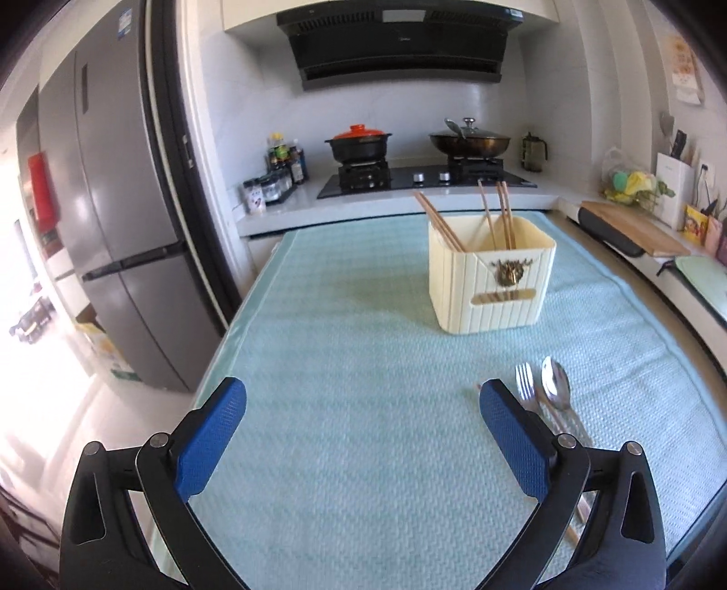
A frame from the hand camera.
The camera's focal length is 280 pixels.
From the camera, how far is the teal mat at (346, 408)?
30.0cm
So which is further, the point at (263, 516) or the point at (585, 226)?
The point at (585, 226)
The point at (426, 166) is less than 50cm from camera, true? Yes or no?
No
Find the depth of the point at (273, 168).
104.4cm
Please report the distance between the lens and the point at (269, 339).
41.4cm
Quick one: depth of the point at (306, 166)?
120.2cm
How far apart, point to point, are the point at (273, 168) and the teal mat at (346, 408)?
106.6cm
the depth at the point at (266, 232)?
81.9cm
